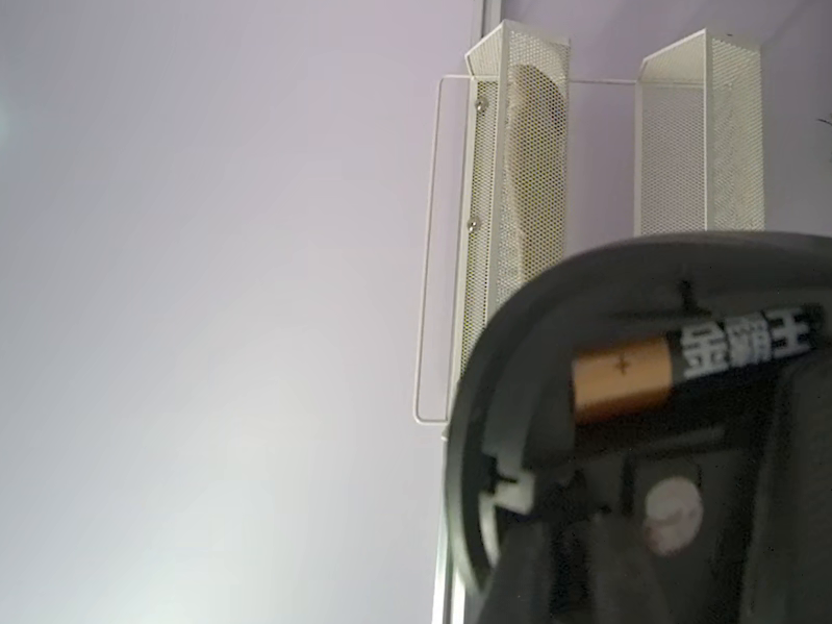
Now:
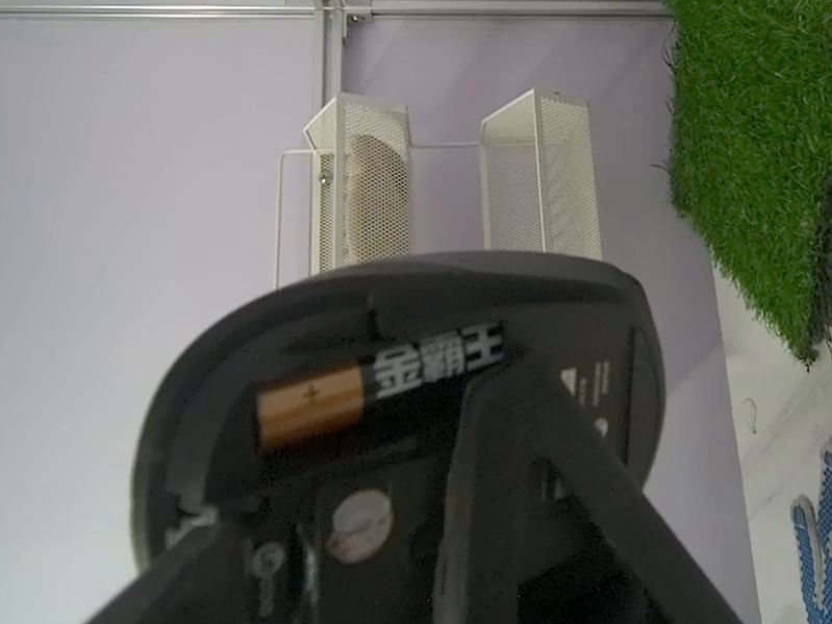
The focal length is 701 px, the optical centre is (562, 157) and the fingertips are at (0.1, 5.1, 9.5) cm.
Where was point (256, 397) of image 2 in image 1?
[572, 363]
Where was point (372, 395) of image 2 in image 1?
[680, 374]
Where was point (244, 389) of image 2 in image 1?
[560, 353]
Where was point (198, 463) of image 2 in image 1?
[516, 427]
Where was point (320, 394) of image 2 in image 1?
[630, 367]
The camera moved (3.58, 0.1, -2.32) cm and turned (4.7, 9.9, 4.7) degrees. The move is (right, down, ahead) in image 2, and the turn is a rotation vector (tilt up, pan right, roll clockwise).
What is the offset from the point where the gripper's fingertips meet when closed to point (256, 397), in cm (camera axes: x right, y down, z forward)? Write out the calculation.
In image 1: (572, 363)
Lens distortion: small
Corrected for the turn = (572, 363) rotated by (-4.7, -9.9, -4.7) degrees = (469, 433)
Parallax in x = 469 − 256 = 213 px
Pixels from centre = 469 − 562 = -93 px
Depth = (focal length × move right − pixels from centre × move ahead) / parallax = (701 × 3.58 − (-93) × (-2.32)) / 213 = (2509.58 − 215.76) / 213 = 2293.82 / 213 = 10.8 cm
Right of the camera ≈ -4.7 cm
Down from the camera ≈ 3.4 cm
From the fingertips = (right, down, depth) − fingertips = (-4.7, 3.4, 10.8) − (0.1, 5.1, 9.5) = (-4.8, -1.7, 1.3) cm
Would the fingertips close on that exact spot? no
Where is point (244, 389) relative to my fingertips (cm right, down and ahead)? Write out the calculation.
In image 1: (560, 353)
Lens distortion: small
Corrected for the turn = (560, 353) rotated by (-4.7, -9.9, -4.7) degrees = (455, 424)
Parallax in x = 455 − 244 = 211 px
Pixels from centre = 455 − 562 = -107 px
Depth = (focal length × move right − pixels from centre × move ahead) / parallax = (701 × 3.58 − (-107) × (-2.32)) / 211 = (2509.58 − 248.24) / 211 = 2261.34 / 211 = 10.7 cm
Right of the camera ≈ -4.9 cm
Down from the camera ≈ 3.3 cm
From the fingertips = (right, down, depth) − fingertips = (-4.9, 3.3, 10.7) − (0.1, 5.1, 9.5) = (-5.0, -1.8, 1.2) cm
Would the fingertips close on that exact spot? no
